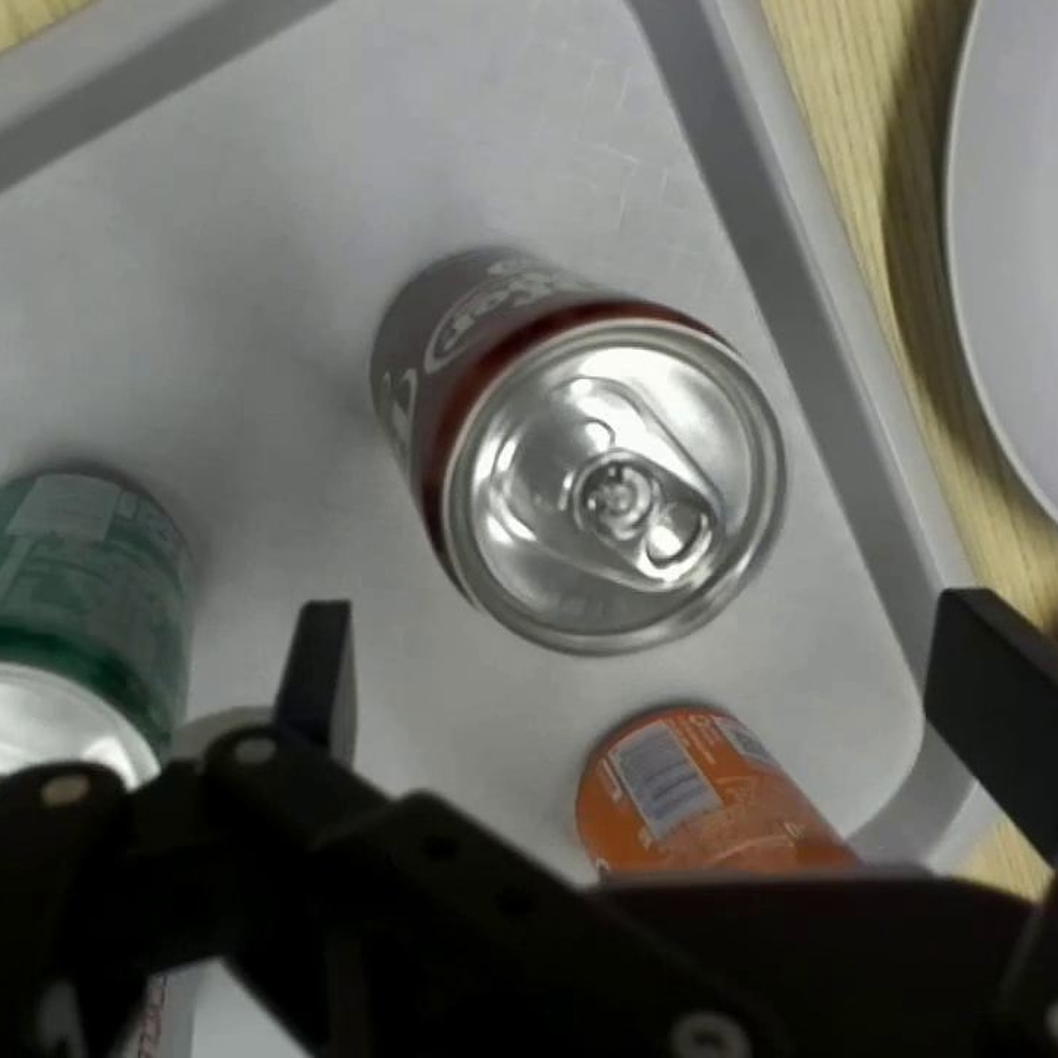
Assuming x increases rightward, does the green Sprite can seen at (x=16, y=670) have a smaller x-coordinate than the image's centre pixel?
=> yes
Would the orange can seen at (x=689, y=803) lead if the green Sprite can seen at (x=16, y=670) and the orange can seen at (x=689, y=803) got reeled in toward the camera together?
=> no
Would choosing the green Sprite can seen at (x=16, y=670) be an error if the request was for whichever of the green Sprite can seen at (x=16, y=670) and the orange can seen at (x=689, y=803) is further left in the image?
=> no
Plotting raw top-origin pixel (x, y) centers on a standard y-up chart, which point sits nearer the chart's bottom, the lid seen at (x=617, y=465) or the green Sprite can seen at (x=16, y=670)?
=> the lid
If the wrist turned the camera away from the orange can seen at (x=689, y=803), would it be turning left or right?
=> left
